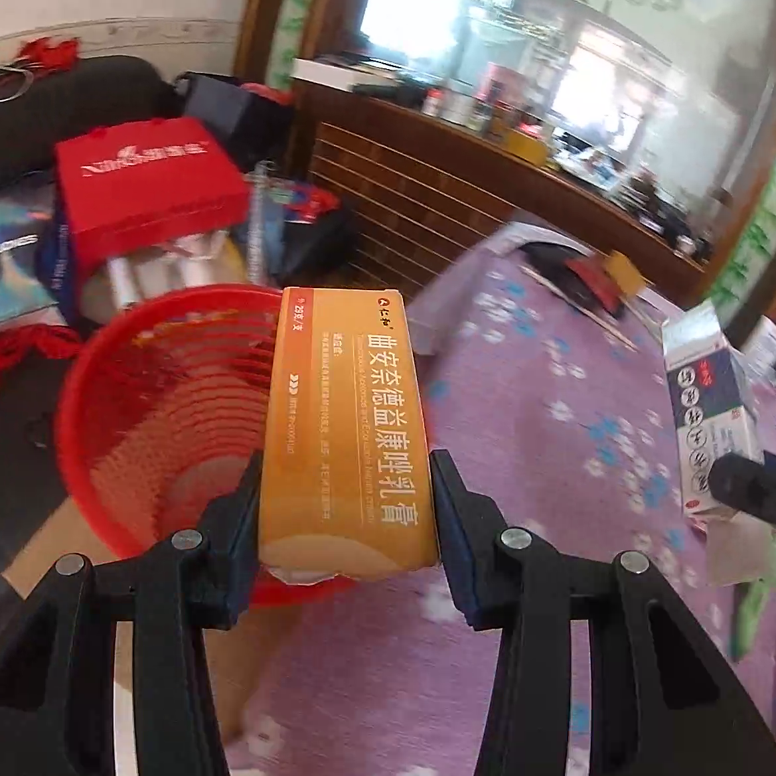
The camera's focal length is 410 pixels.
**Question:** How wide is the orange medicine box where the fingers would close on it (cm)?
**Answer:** 4.7 centimetres wide.

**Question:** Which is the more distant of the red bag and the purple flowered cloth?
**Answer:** That would be the red bag.

